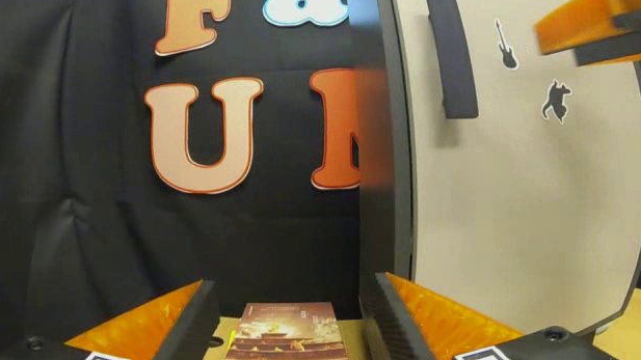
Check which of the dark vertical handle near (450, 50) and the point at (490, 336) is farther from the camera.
the dark vertical handle near (450, 50)
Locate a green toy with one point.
green toy not visible
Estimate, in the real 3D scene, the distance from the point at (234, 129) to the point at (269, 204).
around 21.3 centimetres
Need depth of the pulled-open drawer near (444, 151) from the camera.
no pulled-open drawer in view
